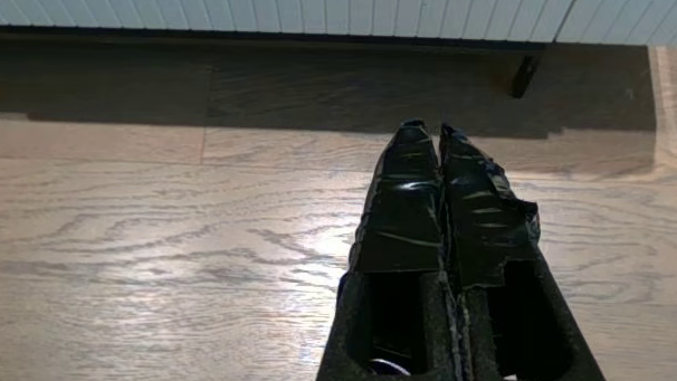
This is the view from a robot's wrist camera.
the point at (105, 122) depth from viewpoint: 77 cm
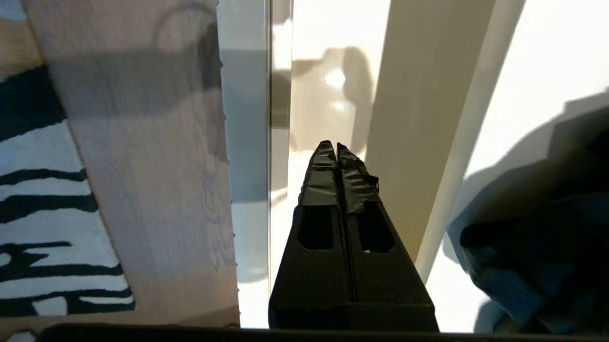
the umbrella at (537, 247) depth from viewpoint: 13 cm
